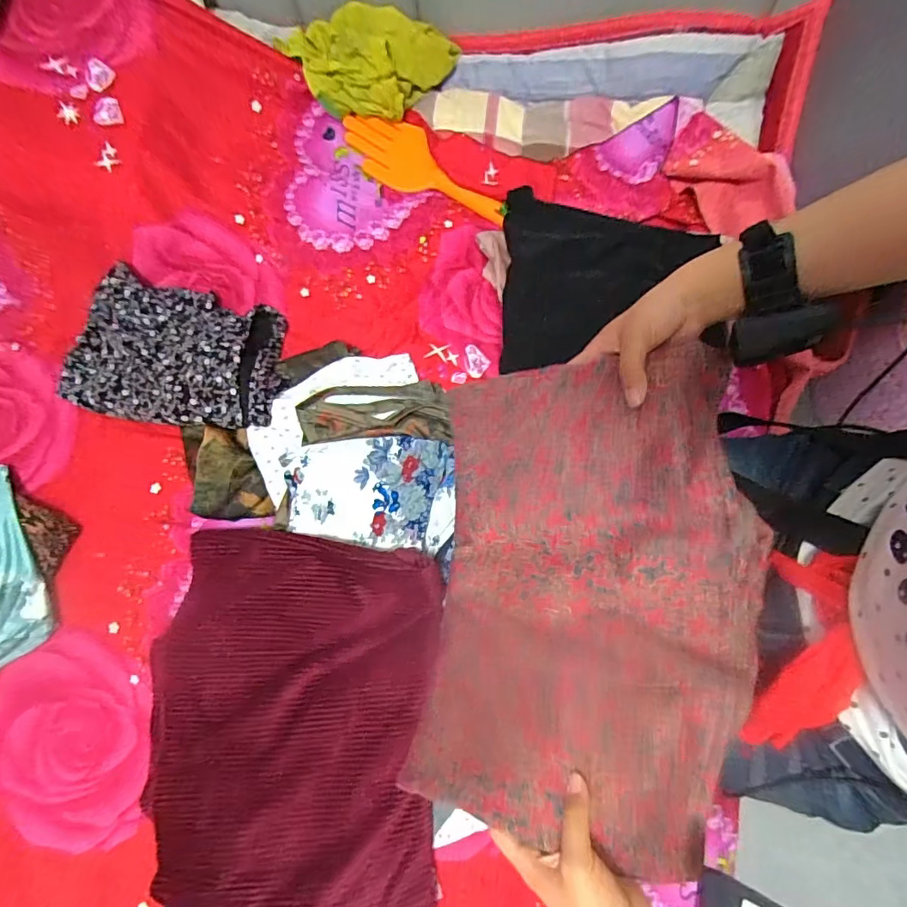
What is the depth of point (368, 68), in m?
0.67
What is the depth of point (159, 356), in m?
0.62
